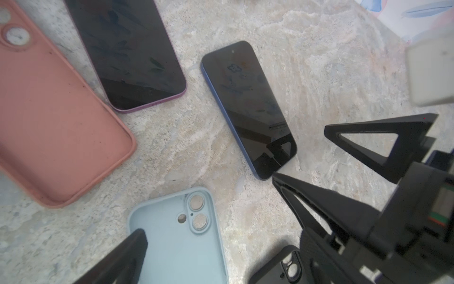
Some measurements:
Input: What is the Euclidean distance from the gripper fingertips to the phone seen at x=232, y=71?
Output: 15.5 centimeters
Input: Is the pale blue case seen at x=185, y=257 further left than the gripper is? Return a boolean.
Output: true
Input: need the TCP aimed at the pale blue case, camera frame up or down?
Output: down
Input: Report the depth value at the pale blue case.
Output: 15.0 centimeters
